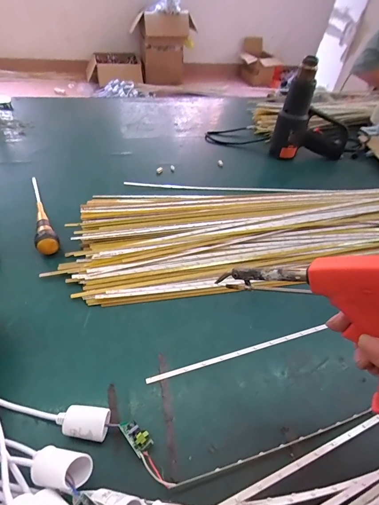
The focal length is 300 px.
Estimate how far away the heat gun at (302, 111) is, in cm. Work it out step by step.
Edge pixels: (312, 55), (312, 152)
True size parallel to the image plane ≈ 23.1 cm
Size in the image = 152 - 55 = 97 px
Distance = focal length · true size / size in the image = 300 · 23.1 / 97 = 71.4 cm
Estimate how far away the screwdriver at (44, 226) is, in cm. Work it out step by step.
Edge pixels: (31, 178), (59, 250)
True size parallel to the image plane ≈ 14.2 cm
Size in the image = √((59 - 31)² + (250 - 178)²) = 77 px
Distance = focal length · true size / size in the image = 300 · 14.2 / 77 = 55.3 cm
